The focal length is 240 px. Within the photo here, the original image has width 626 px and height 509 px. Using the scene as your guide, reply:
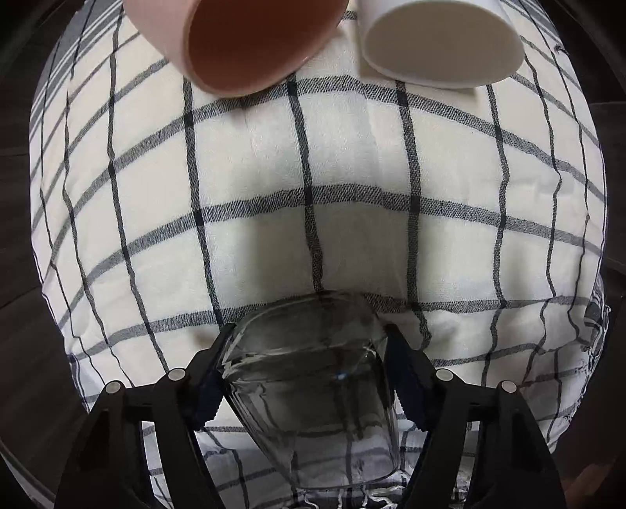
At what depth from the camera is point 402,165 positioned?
0.308 ft

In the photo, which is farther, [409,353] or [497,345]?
[497,345]

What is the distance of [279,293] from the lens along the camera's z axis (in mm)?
113

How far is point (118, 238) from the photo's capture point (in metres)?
0.110

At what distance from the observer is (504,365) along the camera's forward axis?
0.122m

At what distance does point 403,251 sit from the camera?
0.104 meters

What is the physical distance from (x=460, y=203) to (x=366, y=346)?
3.15 inches

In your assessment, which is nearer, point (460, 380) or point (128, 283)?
point (460, 380)

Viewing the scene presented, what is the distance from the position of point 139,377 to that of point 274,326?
0.477 ft

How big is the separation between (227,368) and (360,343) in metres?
0.050

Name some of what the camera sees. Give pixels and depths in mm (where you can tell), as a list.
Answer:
- checked cloth [352,176]: 96 mm
- clear glass [313,392]

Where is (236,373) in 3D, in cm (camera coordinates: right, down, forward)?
(-2.7, 3.9, 7.9)

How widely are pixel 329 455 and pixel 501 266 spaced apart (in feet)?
0.425

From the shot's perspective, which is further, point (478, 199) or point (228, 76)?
point (478, 199)

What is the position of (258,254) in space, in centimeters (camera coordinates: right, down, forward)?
(-2.4, -0.5, 10.8)

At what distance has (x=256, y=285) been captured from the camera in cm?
11.2

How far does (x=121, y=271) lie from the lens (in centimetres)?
11.5

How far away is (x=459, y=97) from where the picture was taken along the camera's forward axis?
80 mm
